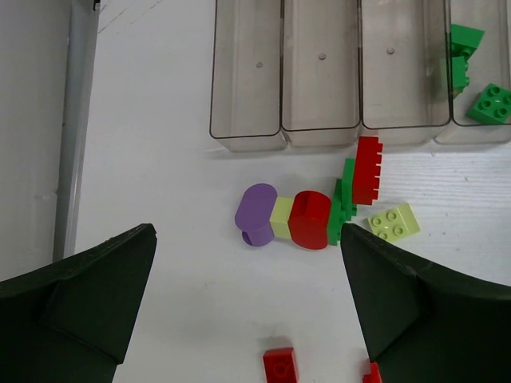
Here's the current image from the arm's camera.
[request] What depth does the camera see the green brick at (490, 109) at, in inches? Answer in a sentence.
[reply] The range from the camera to the green brick at (490, 109) is 12.2 in.
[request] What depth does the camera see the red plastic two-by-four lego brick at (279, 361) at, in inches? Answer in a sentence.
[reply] The range from the camera to the red plastic two-by-four lego brick at (279, 361) is 12.9 in.
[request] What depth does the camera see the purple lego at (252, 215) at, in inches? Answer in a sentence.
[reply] The range from the camera to the purple lego at (252, 215) is 12.9 in.
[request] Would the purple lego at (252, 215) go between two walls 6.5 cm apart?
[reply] yes
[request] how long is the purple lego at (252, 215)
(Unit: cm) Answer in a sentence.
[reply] The estimated length of the purple lego at (252, 215) is 6.7 cm.
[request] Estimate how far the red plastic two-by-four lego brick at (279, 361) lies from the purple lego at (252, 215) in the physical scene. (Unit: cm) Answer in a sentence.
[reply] In the real scene, the purple lego at (252, 215) and the red plastic two-by-four lego brick at (279, 361) are separated by 15.6 cm, point to point.
